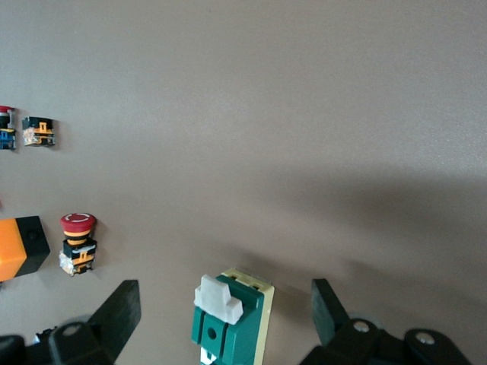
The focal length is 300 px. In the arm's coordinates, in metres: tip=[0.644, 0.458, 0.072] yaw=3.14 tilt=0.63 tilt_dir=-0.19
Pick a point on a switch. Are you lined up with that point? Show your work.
Switch: pixel (233, 324)
Spot straight below the gripper: (291, 258)
Gap right in the picture ≈ -0.020 m
Gap up in the picture ≈ -0.037 m
Picture right, in the arm's axes = (cos(yaw), sin(yaw)) = (cos(3.14), sin(3.14)) = (-1.000, 0.002)
Picture up, in the arm's axes = (-sin(yaw), cos(yaw)) = (-0.002, -1.000)
Move = gap right * picture right + gap up * picture up = -0.020 * (-1.000, 0.002) + (-0.037) * (-0.002, -1.000) = (0.020, 0.037) m
New position = tip + move = (0.644, 0.458) + (0.020, 0.037) = (0.664, 0.495) m
Distance to move = sqrt(0.020^2 + 0.037^2) = 0.042 m
Lined up (within 0.02 m)? 0.042 >= 0.02, so no
